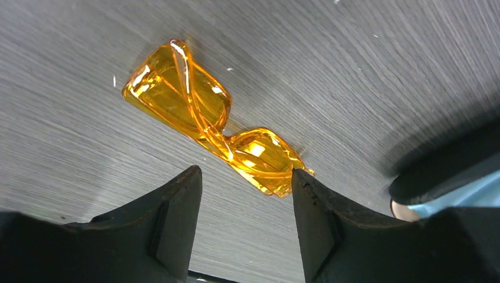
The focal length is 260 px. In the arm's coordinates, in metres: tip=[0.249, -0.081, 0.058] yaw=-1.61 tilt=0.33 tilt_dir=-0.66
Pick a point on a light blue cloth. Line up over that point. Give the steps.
Light blue cloth: at (478, 194)
Spot straight below the gripper: (234, 131)
Offset right in the picture ~ 0.216 m
Offset up in the picture ~ -0.071 m
Picture right, in the arm's axes = (cos(yaw), sin(yaw)) = (cos(-1.61), sin(-1.61)) = (-0.039, -0.999)
Picture up, in the arm's axes = (-sin(yaw), cos(yaw)) = (0.999, -0.039)
Move = offset right * picture right + offset up * picture up = 0.216 * (-0.039, -0.999) + (-0.071) * (0.999, -0.039) = (-0.079, -0.213) m
Goal = tip + move = (0.249, -0.081) + (-0.079, -0.213) = (0.170, -0.294) m
Distance to move = sqrt((-0.079)**2 + (-0.213)**2) = 0.227 m
Lined up to begin with (within 0.02 m)? 0.227 >= 0.02, so no
